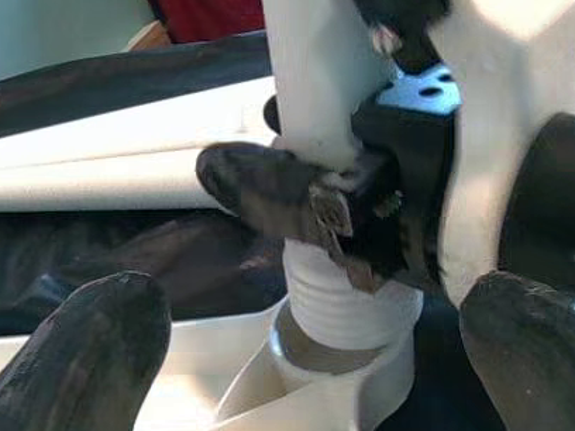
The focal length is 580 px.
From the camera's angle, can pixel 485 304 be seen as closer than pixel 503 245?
Yes

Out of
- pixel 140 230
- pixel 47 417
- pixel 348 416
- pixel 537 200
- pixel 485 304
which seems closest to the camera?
pixel 47 417

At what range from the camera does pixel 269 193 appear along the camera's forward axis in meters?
0.172

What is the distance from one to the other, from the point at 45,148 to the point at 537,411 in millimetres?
416

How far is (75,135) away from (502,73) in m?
0.370

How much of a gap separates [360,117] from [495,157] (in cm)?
4.4

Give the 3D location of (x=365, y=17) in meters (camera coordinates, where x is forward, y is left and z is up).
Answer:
(0.142, -0.019, 0.049)

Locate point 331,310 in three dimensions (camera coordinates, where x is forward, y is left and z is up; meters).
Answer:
(0.198, -0.016, -0.033)

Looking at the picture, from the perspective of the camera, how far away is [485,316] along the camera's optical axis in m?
0.094

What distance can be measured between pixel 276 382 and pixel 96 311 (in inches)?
5.63

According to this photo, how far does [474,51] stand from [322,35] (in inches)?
1.83

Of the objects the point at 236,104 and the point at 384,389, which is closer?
the point at 384,389

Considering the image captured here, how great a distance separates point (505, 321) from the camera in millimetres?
88

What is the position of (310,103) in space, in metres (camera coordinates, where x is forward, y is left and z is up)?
(0.167, -0.007, 0.032)

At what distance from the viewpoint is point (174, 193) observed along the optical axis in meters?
0.344

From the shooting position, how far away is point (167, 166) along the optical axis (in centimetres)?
34.4

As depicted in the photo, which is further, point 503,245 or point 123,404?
point 503,245

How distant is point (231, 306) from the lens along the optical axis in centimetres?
27.5

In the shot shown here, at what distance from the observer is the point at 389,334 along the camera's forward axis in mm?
202

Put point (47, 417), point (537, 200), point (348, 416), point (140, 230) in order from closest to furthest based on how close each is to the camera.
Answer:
point (47, 417) < point (537, 200) < point (348, 416) < point (140, 230)

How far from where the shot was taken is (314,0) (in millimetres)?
148

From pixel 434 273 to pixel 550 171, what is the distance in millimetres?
43

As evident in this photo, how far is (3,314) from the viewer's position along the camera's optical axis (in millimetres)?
292
